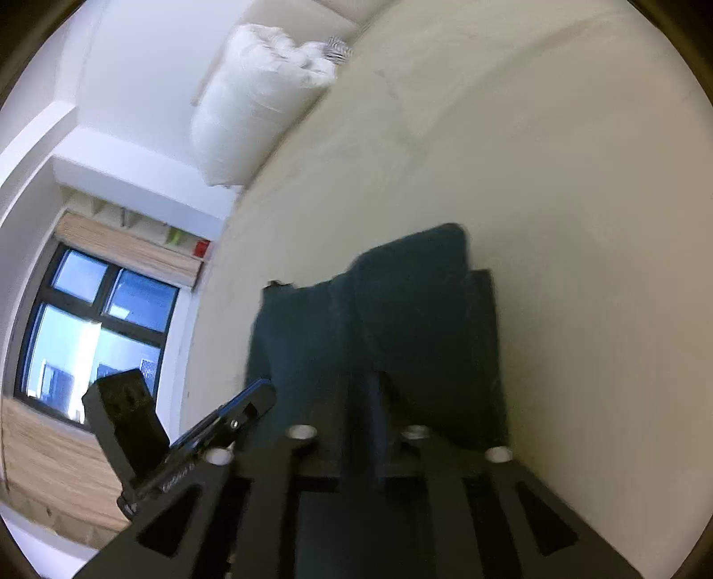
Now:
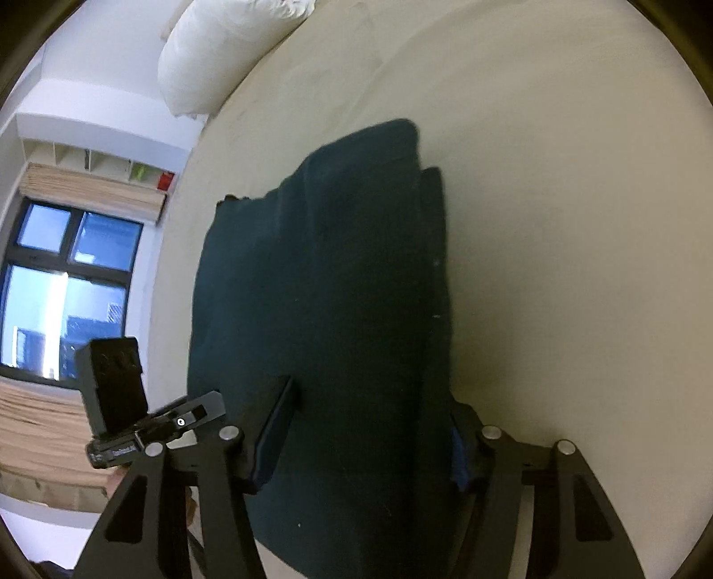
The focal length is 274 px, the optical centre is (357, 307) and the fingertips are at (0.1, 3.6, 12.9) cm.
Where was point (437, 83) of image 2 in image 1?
[472, 163]
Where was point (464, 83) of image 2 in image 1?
[499, 161]
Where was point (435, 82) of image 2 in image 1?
[470, 161]
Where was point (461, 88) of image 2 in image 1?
[498, 168]
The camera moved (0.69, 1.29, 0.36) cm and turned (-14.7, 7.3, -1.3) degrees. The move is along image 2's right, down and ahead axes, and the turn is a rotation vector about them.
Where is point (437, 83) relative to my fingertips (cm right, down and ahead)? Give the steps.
Same point in image 1: (472, 163)
Lens distortion: too large to triangulate
Depth ~ 15.5 cm
Right of the camera ~ 6.3 cm
Down from the camera ~ -17.7 cm
Offset = (right, down, depth) - fingertips = (6.3, -17.7, 15.5) - (0.1, 3.6, 12.9) = (6.2, -21.3, 2.6) cm
Between the fingers? no
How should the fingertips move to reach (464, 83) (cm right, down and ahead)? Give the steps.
Same point in image 1: (499, 161)
Lens distortion: too large to triangulate
Depth ~ 13.8 cm
Right of the camera ~ 7.8 cm
Down from the camera ~ -16.4 cm
Offset = (right, down, depth) - fingertips = (7.8, -16.4, 13.8) - (0.1, 3.6, 12.9) = (7.7, -20.0, 0.9) cm
Between the fingers? no
